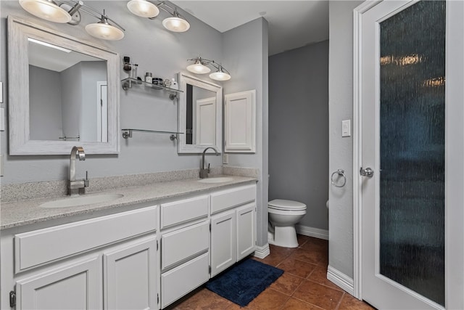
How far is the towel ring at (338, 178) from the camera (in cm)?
186.7
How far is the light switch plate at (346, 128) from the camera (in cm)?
181.6
